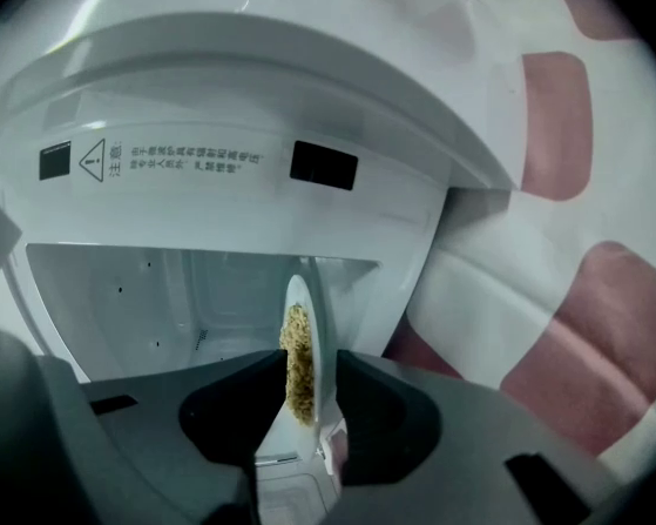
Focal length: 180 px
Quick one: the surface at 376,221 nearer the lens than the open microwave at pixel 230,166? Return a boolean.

false

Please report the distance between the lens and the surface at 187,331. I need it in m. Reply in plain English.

Close to 0.286 meters.

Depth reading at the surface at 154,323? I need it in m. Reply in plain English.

Roughly 0.188 meters.

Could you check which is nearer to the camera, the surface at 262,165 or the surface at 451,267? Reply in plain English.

Looks like the surface at 262,165.

